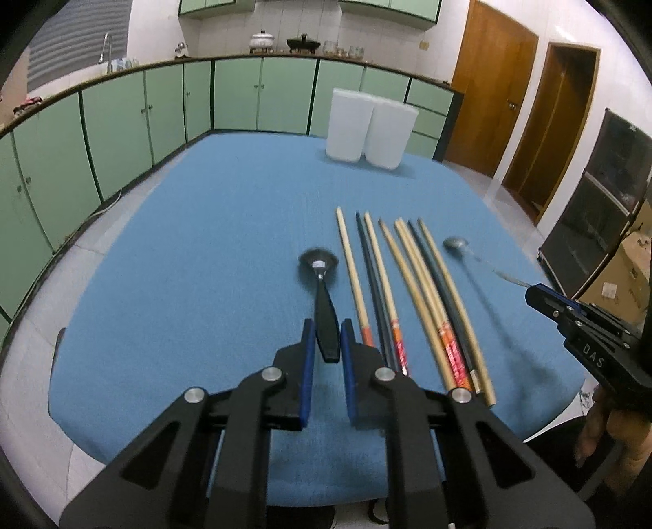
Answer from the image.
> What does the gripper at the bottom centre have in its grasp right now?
Nothing that I can see; its jaws look open
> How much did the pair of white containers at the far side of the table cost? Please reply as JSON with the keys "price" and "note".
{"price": null, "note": "The photo doesn't show what the containers cost, so I can't tell."}
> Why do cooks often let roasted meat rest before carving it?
Resting helps the meat hold on to its juices, so less runs out when it's cut.
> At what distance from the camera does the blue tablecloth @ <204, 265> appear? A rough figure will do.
208 mm
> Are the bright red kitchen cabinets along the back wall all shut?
The cabinets along the back wall are pale green, not red, and they look shut.
